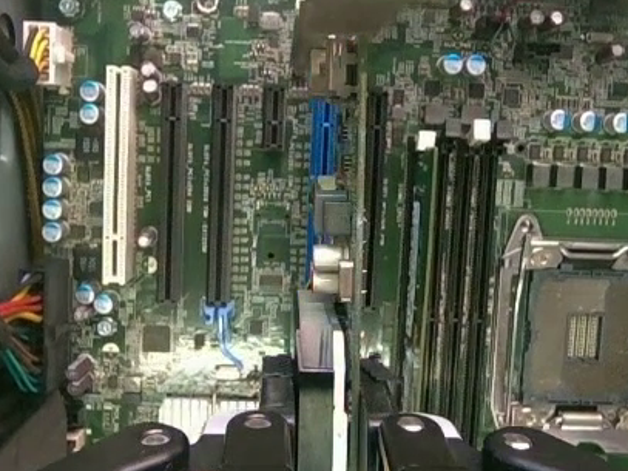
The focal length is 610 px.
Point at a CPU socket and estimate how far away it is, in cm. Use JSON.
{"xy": [582, 325], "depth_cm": 25.8}
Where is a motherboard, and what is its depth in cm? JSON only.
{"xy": [551, 162], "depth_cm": 25.5}
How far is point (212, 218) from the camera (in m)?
0.25
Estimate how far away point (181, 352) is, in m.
0.26
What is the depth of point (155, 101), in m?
0.25
